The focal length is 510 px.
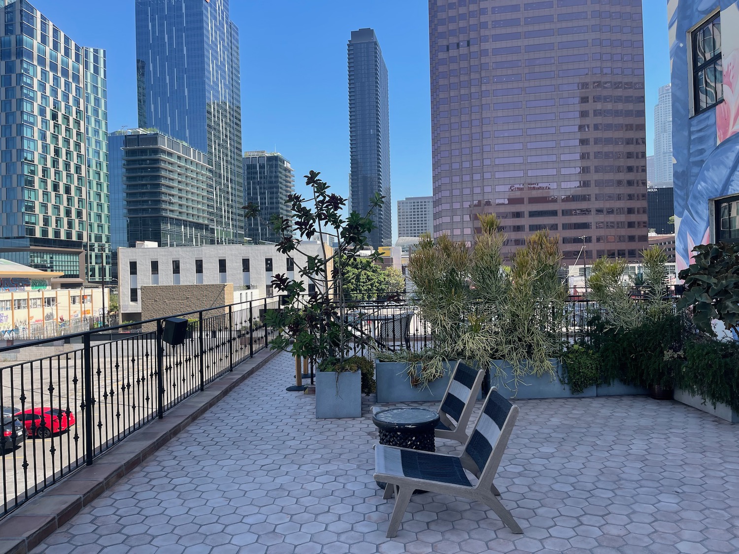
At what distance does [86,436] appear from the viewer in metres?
4.56

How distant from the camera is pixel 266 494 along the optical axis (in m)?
4.25

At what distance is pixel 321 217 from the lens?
7105 millimetres

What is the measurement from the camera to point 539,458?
5.00 m

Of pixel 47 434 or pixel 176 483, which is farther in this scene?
pixel 47 434

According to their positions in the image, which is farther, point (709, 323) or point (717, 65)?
point (717, 65)

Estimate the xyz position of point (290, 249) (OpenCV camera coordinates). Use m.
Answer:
(-1.11, -0.38, 7.15)

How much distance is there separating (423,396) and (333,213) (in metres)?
2.94

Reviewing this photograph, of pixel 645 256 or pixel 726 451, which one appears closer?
pixel 726 451

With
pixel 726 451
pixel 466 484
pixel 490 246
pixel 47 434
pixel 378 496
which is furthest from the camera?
pixel 47 434

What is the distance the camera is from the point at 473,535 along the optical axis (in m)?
3.50

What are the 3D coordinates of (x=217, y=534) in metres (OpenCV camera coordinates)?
(-1.07, 1.81, 3.55)

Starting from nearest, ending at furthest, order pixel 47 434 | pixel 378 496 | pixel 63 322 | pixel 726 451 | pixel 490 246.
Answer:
pixel 378 496, pixel 726 451, pixel 490 246, pixel 47 434, pixel 63 322

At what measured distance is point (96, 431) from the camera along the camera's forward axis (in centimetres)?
1395

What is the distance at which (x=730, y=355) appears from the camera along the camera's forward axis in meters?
5.90

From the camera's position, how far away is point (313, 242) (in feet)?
232

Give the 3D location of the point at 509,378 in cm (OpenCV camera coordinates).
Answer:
(206, 151, 746)

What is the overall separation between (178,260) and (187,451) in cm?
6391

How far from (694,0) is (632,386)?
699 cm

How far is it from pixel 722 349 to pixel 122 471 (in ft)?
21.7

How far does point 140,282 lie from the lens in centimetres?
6606

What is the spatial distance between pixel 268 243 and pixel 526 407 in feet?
195

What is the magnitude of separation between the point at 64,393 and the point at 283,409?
24.2 meters
